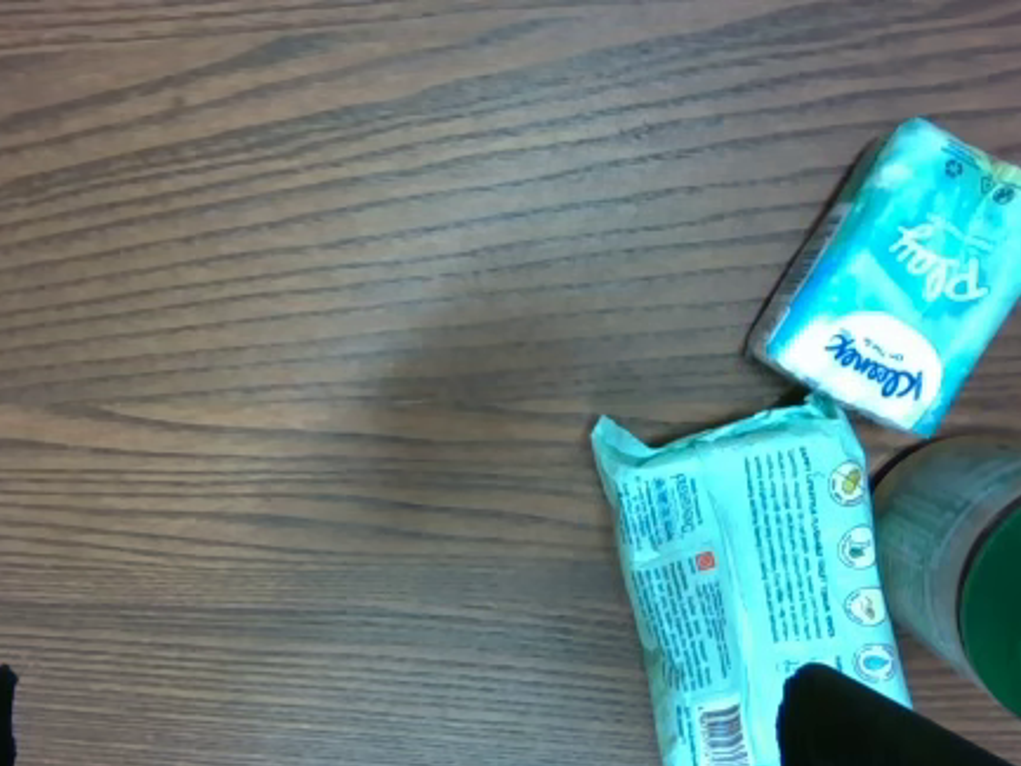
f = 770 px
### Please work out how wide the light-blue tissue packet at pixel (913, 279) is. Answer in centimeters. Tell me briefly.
The physical width of the light-blue tissue packet at pixel (913, 279) comes out to 5.6 cm.

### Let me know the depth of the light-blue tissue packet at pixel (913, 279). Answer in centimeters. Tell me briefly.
Measured from the camera, the light-blue tissue packet at pixel (913, 279) is 20.6 cm away.

